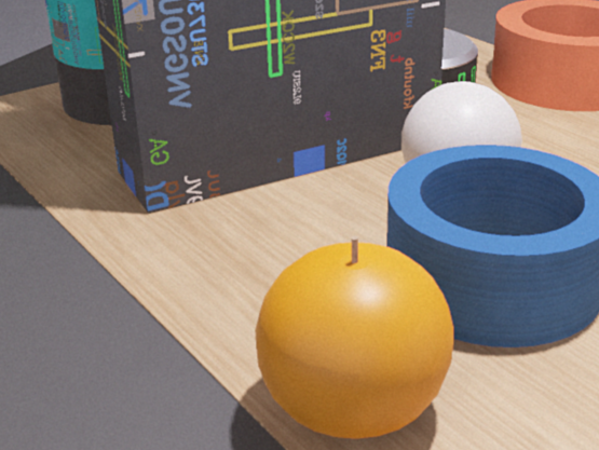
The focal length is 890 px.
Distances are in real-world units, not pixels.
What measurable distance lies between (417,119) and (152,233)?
0.154m

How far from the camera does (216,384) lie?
37.4 cm

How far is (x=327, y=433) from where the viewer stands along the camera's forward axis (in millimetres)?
324

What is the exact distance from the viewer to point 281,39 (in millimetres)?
482

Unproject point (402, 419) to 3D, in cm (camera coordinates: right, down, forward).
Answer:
(3.7, 6.9, 31.8)

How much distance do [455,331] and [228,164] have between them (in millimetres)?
178

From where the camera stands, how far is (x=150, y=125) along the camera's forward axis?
47.1 centimetres

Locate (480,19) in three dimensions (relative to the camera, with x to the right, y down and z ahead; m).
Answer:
(0.164, -0.186, 0.789)

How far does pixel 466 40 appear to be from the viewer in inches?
24.88

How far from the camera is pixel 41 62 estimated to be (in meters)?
0.713

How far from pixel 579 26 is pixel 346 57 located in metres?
0.252

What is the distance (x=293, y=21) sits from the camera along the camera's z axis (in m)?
0.480

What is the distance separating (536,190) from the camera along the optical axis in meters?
0.439

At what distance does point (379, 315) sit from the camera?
30.5cm

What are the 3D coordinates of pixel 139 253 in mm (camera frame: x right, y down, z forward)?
(-82, 14, 461)
